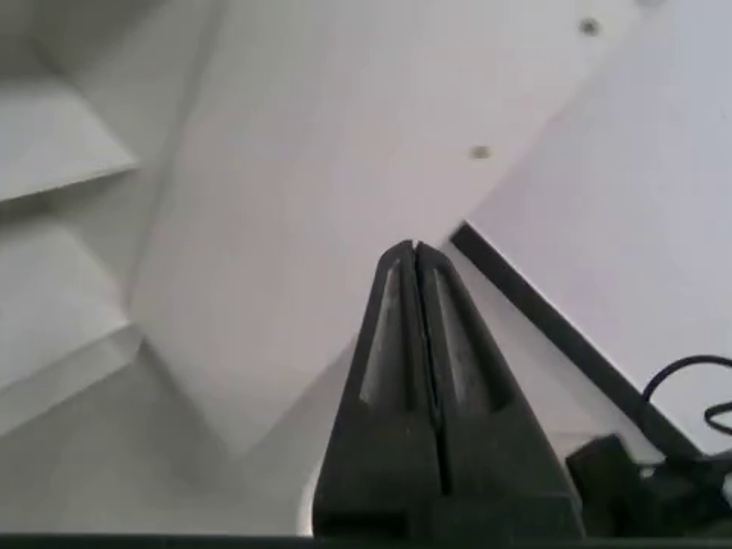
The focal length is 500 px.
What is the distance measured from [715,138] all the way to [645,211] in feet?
0.602

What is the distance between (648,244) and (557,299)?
0.227 metres

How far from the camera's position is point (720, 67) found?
2.899ft

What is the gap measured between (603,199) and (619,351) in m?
0.343

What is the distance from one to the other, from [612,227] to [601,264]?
0.085 meters

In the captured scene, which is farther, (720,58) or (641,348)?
(641,348)

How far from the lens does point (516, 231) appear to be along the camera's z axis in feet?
3.796

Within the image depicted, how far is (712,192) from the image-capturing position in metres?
0.963

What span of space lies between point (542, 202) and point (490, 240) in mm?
146

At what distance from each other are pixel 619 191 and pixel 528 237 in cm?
21.2

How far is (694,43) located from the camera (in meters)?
0.894

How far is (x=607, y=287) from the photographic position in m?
1.115

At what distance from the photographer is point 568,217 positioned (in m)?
1.124

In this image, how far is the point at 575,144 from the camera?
106.3cm

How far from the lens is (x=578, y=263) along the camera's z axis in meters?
1.119

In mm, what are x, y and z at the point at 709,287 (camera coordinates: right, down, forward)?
(726, 27, 1023)

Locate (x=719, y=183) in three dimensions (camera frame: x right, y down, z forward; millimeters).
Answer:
(693, -179, 951)

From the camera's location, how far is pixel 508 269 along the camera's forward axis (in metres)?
1.159

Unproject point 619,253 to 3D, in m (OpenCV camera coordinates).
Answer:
(0.566, -0.047, 1.094)

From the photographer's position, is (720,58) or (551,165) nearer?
(720,58)
